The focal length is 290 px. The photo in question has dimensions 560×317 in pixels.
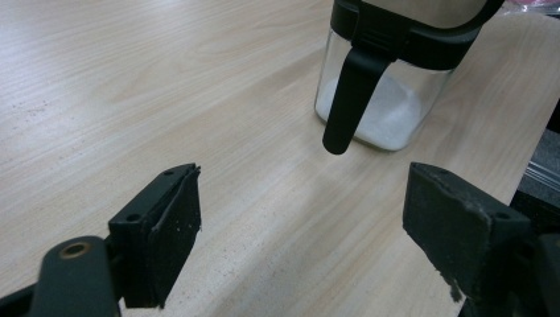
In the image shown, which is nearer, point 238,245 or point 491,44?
point 238,245

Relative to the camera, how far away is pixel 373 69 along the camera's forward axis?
13.2cm

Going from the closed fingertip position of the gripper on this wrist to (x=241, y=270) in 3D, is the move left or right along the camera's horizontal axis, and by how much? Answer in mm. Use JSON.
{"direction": "left", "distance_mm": 29}

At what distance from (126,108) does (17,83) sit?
87mm

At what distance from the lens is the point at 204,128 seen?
0.197 meters

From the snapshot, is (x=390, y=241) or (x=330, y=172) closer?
(x=390, y=241)

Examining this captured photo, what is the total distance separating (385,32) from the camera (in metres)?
0.126

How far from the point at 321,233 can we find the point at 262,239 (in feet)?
0.106

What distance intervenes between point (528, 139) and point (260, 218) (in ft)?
0.705

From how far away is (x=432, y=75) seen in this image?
5.79 inches

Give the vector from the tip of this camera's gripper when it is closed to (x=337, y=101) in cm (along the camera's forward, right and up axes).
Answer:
(3.3, 2.0, 3.7)

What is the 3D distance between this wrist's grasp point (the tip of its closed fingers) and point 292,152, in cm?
7.7

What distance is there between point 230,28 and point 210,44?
37 millimetres

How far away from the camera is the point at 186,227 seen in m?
0.087

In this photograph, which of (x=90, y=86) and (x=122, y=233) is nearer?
(x=122, y=233)

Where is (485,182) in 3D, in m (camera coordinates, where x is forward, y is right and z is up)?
(0.186, 0.134, -0.016)

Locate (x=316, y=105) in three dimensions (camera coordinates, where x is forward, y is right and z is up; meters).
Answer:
(0.202, 0.025, 0.038)

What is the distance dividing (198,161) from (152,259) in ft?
0.384

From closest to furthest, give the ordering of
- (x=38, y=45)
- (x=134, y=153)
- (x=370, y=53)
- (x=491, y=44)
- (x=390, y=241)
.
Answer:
(x=370, y=53), (x=390, y=241), (x=134, y=153), (x=38, y=45), (x=491, y=44)

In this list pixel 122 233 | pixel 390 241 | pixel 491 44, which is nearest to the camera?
pixel 122 233

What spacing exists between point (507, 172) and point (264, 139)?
167mm

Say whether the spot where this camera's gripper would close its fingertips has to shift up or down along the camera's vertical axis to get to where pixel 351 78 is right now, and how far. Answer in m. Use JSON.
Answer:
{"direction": "up", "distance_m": 0.046}

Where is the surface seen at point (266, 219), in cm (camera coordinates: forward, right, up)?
(15.7, -0.8, -3.4)

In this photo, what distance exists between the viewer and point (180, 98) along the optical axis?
215 mm

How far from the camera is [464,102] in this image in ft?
0.790

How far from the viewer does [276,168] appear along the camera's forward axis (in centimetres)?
18.0

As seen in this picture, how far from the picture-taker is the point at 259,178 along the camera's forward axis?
0.174 metres
